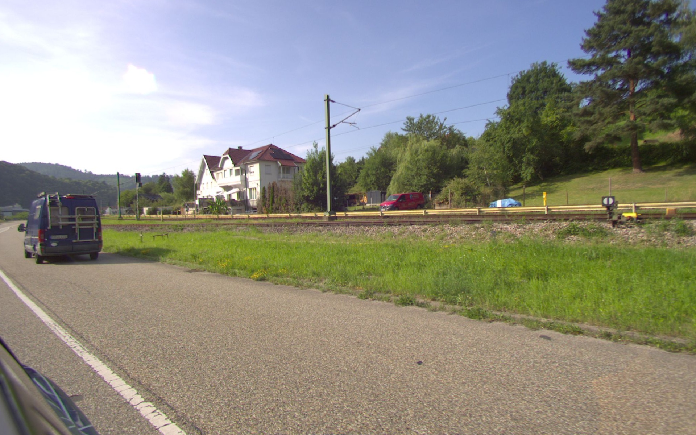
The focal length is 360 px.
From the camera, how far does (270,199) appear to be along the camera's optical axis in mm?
45525

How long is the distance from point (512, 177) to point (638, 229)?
1315 inches

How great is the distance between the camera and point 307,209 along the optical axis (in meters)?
40.7

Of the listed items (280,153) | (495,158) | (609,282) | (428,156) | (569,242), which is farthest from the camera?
(280,153)

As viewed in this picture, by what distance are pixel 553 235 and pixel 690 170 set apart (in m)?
32.9

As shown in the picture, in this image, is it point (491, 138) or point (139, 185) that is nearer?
point (491, 138)

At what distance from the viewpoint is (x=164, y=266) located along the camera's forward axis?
1230cm

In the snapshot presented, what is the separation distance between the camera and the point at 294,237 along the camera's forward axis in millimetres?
16342

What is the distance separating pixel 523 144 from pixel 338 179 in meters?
21.3

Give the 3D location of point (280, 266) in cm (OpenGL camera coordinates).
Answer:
(-162, -125, -935)

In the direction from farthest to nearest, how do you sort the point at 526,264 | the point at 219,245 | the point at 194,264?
the point at 219,245 > the point at 194,264 > the point at 526,264

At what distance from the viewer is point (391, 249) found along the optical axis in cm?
1015

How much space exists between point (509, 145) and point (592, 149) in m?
7.66

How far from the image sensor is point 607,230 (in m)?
10.2

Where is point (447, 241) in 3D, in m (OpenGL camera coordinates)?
(3.57, -0.85, -12.29)

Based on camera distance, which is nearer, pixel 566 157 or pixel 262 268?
pixel 262 268

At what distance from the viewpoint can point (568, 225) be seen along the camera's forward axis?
11.0 m

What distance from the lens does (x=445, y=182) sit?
3921 centimetres

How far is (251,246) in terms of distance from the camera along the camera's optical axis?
13.5 metres

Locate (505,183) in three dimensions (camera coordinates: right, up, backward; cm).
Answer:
(1665, 325, -3702)

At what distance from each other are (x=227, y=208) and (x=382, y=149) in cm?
2835

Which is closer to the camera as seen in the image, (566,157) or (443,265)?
(443,265)

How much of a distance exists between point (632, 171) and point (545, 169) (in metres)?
9.07
